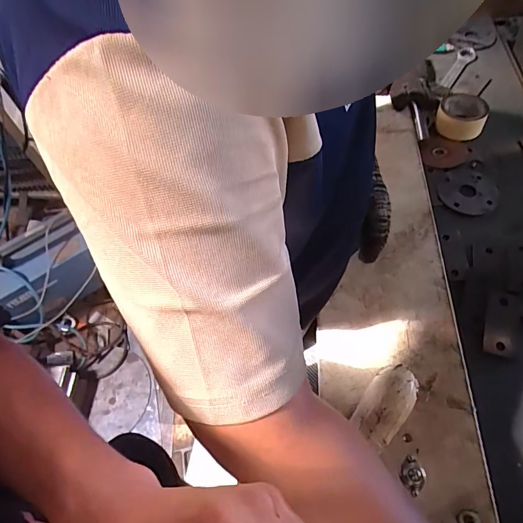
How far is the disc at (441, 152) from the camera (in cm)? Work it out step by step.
Endpoints: (420, 151), (468, 151)
Real span ≈ 9.6 cm
Apparent span = 468 - 420 = 48 px
Focal length ≈ 420 px
Depth = focal length * real span / apparent span = 420 * 9.6 / 48 = 84.0 cm
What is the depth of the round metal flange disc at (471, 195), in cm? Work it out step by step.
Endpoints: (437, 192), (498, 192)
Real span ≈ 11.3 cm
Apparent span = 498 - 437 = 61 px
Depth = focal length * real span / apparent span = 420 * 11.3 / 61 = 77.8 cm
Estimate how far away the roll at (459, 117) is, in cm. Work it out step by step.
Endpoints: (435, 116), (488, 116)
Real span ≈ 10.7 cm
Apparent span = 488 - 435 = 53 px
Depth = focal length * real span / apparent span = 420 * 10.7 / 53 = 84.8 cm
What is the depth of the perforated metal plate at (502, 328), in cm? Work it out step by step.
Endpoints: (506, 293), (497, 355)
Real span ≈ 9.5 cm
Apparent span = sqrt((506 - 497)^2 + (355 - 293)^2) = 63 px
Depth = focal length * real span / apparent span = 420 * 9.5 / 63 = 63.3 cm
